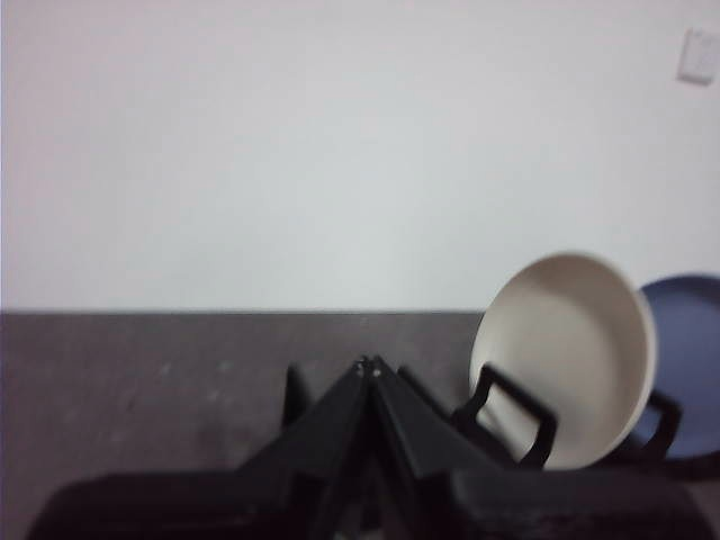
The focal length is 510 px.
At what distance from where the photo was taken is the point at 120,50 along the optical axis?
0.656 meters

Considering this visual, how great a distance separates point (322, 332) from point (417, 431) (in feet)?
2.127

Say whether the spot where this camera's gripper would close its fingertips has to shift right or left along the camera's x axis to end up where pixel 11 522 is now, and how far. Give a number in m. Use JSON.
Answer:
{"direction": "left", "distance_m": 0.235}

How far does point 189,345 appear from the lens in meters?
0.636

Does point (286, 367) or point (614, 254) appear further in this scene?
point (614, 254)

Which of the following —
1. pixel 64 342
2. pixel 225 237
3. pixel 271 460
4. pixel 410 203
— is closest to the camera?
pixel 271 460

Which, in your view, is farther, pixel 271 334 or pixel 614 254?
pixel 614 254

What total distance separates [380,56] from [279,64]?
0.493 ft

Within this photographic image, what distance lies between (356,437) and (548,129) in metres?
0.854

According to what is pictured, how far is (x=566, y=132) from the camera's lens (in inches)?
34.12

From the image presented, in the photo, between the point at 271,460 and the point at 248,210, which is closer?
the point at 271,460

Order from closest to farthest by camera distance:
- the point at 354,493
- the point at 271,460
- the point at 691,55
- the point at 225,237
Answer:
1. the point at 271,460
2. the point at 354,493
3. the point at 225,237
4. the point at 691,55

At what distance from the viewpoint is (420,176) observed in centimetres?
81.7

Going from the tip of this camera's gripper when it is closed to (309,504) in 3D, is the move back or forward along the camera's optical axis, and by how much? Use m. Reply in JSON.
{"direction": "back", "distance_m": 0.067}

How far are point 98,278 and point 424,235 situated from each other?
0.490m

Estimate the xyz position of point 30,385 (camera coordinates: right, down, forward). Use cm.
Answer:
(-33.2, 11.3, 50.5)

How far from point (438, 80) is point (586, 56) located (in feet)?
0.866

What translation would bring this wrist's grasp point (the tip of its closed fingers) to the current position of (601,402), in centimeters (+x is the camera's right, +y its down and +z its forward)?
(18.7, 7.9, 27.9)

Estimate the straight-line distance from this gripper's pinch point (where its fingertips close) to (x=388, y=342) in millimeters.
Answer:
596

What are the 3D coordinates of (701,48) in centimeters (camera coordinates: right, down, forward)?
(57.7, -38.5, 88.5)

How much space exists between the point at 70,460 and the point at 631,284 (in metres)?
0.464

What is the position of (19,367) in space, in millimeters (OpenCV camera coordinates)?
(-365, 101, 537)

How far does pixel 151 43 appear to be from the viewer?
66.4 cm

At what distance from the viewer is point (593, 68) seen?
85.1cm

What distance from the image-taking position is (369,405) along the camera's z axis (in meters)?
0.113

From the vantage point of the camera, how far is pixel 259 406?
20.42 inches

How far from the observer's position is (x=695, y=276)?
0.532 m
